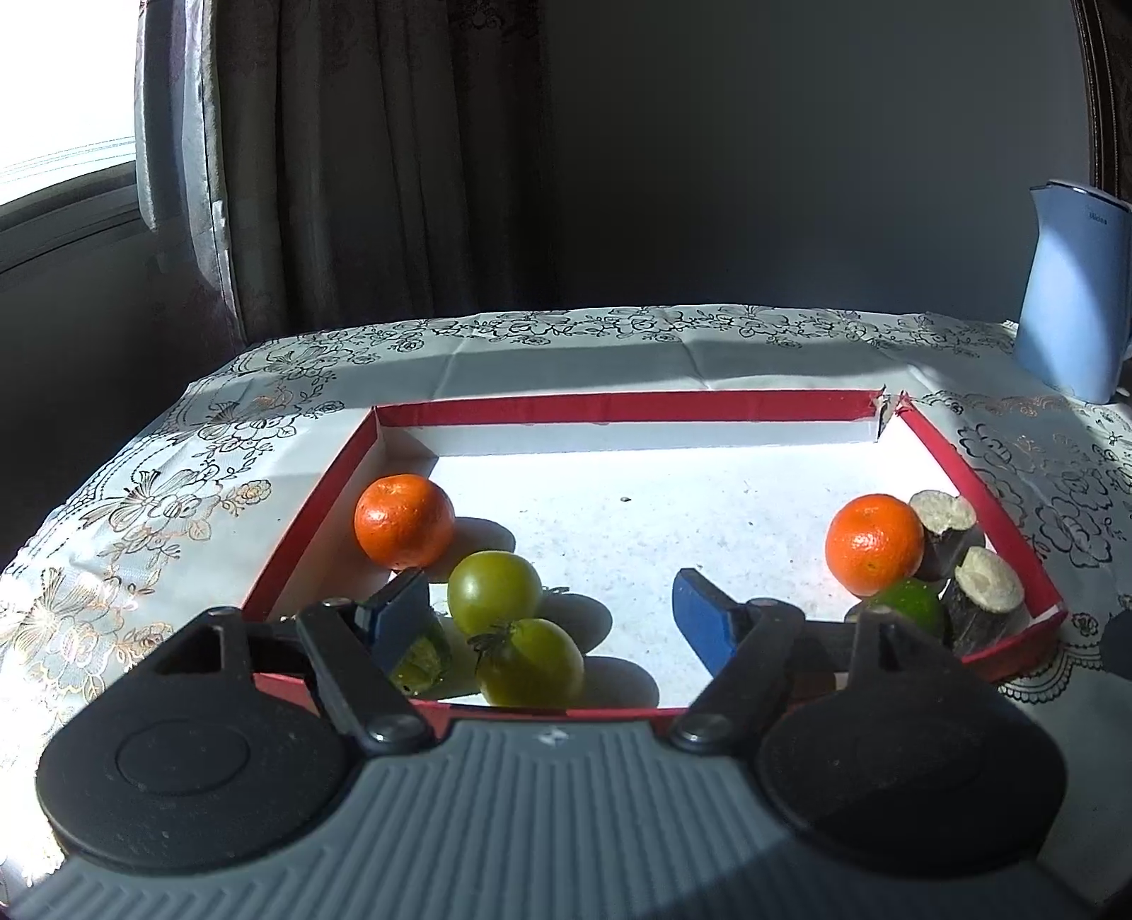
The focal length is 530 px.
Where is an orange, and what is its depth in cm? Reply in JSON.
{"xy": [402, 522], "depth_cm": 20.9}
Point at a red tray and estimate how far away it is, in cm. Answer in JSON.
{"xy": [623, 407], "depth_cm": 29.2}
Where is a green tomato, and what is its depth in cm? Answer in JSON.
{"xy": [531, 662], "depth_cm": 13.8}
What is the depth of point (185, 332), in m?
0.572
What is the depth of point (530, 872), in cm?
3.8
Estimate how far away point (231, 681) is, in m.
0.062
